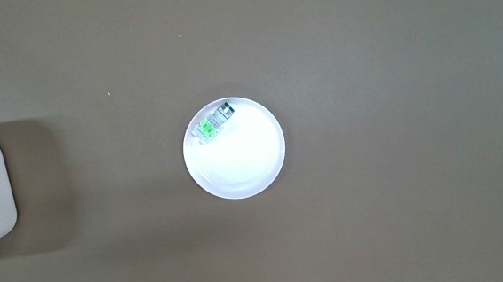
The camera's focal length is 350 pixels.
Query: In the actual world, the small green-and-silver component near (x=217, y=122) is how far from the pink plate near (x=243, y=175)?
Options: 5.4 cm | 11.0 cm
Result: 11.0 cm
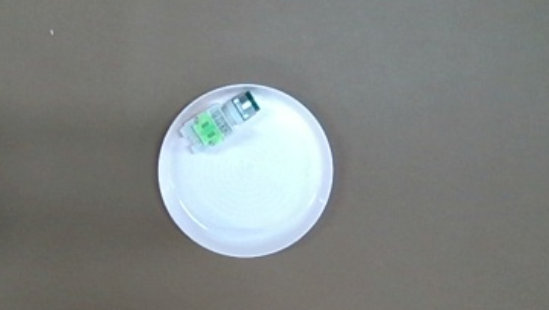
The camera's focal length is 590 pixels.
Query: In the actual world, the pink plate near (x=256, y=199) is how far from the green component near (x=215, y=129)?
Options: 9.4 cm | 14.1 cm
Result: 9.4 cm
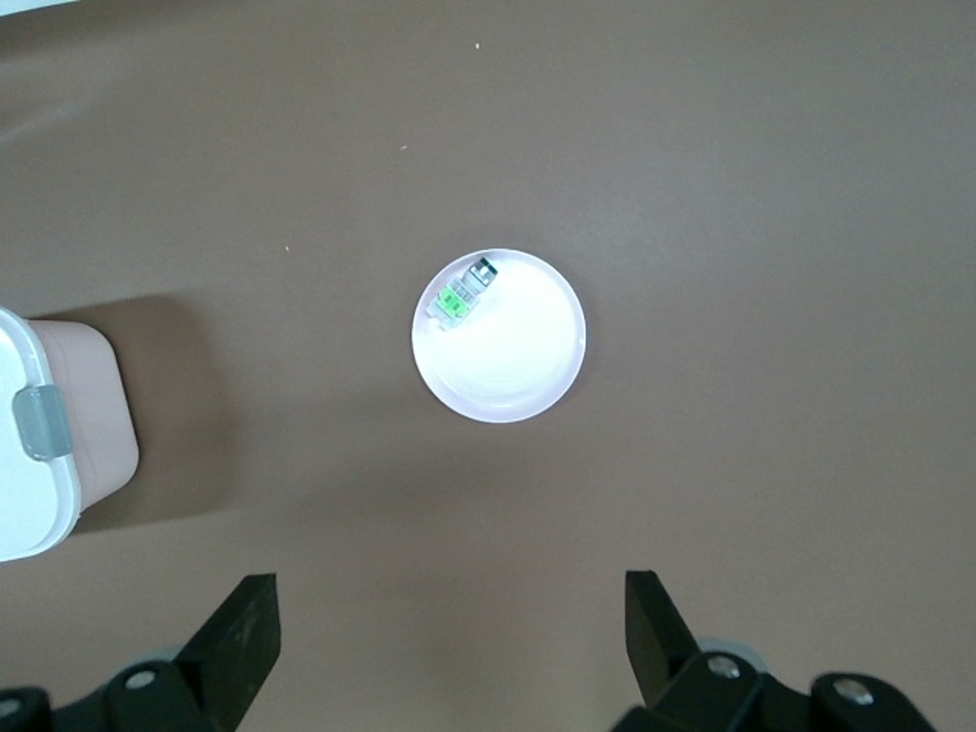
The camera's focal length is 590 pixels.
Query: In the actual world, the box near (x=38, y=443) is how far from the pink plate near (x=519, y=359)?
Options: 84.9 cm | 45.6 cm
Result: 45.6 cm
